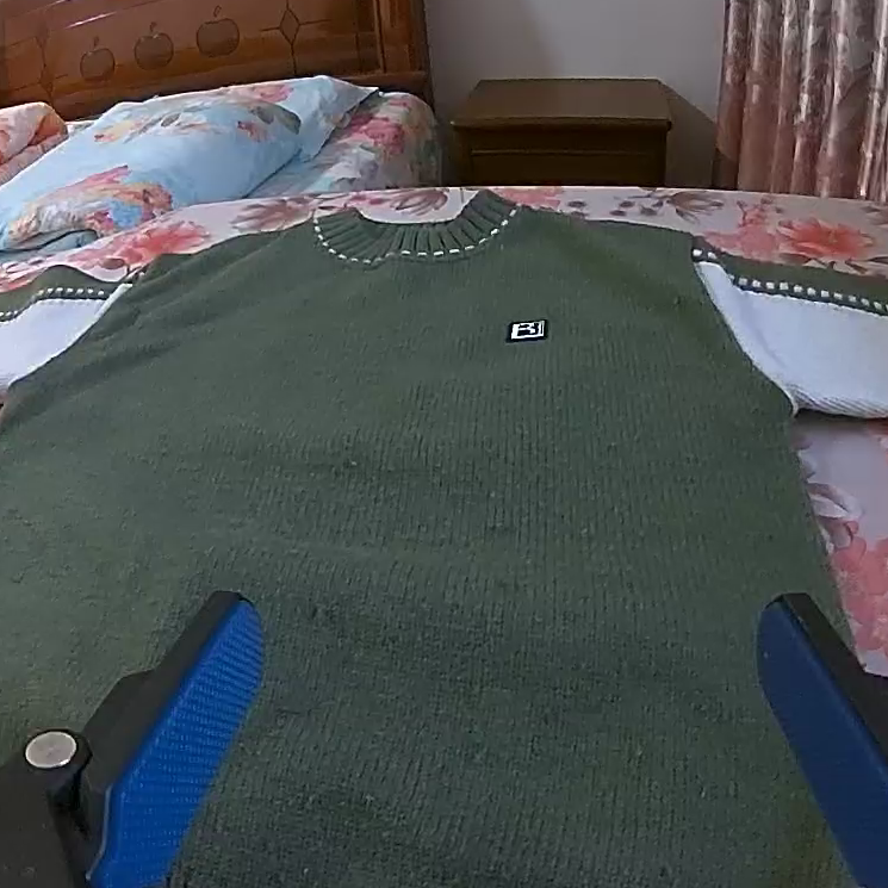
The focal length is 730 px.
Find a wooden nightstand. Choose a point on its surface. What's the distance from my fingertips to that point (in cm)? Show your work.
Where the fingertips would meet: at (514, 596), depth: about 12.9 cm
Wooden nightstand: at (520, 130), depth: about 149.2 cm
Forward = object depth - fingertip depth = 149.2 - 12.9 = 136.3 cm
Right of the fingertips: about 2.4 cm
Down from the fingertips: about -60.0 cm
Total distance = sqrt(forward^2 + right^2 + down^2) = sqrt(136.3^2 + 2.4^2 + (-60.0)^2) = 148.9 cm
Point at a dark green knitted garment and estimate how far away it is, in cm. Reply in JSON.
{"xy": [513, 781], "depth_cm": 19.9}
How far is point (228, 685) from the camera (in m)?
0.098
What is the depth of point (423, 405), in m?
0.343
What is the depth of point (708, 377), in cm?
33.6
